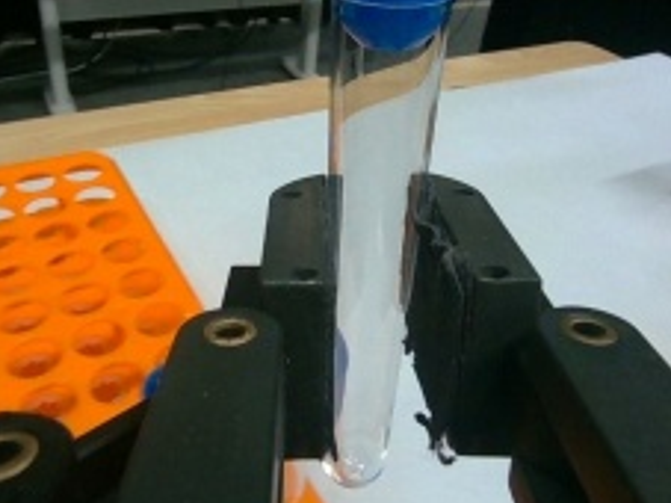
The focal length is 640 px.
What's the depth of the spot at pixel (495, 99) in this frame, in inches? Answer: 21.6 inches.
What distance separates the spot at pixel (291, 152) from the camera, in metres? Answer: 0.443 metres.
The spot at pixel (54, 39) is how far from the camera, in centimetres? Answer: 155.8 centimetres.
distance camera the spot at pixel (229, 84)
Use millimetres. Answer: 1925 millimetres.
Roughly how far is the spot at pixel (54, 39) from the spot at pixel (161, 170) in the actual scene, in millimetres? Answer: 1383 millimetres.
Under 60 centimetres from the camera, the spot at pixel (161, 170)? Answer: Yes.
